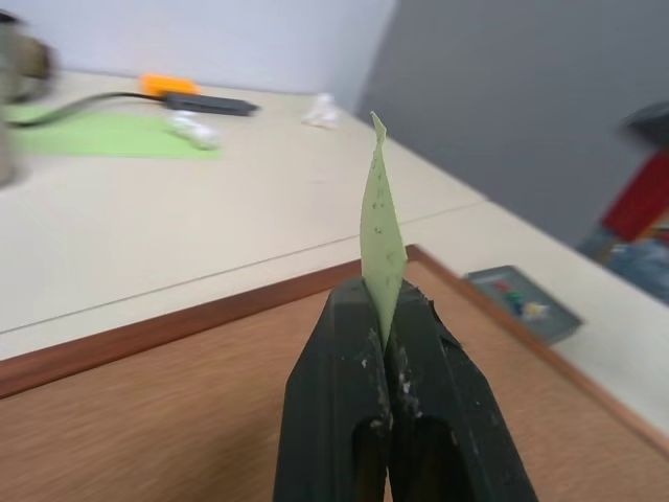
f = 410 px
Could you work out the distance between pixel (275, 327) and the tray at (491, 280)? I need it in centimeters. Approximately 25.1 cm.
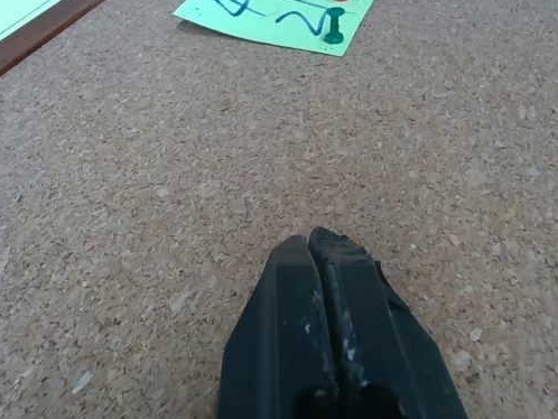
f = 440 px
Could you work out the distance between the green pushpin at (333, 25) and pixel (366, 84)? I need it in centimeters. Approximately 3.8 cm.
